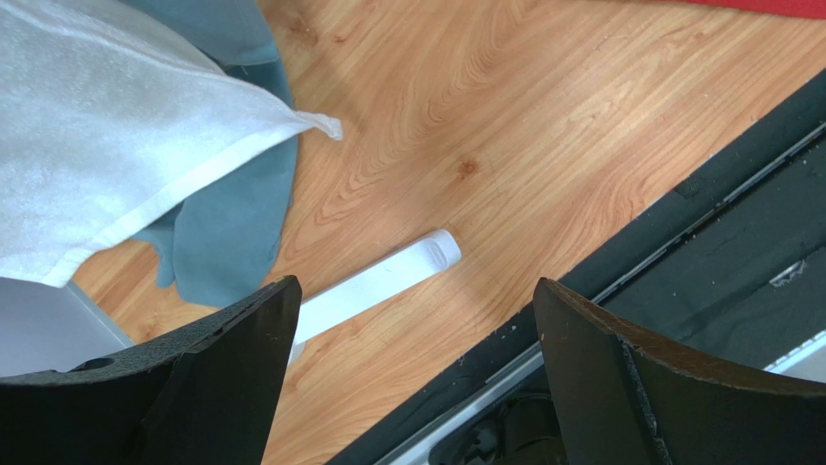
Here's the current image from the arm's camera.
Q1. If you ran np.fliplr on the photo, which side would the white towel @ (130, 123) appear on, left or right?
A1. right

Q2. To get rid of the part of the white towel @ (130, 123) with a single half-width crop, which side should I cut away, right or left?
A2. left

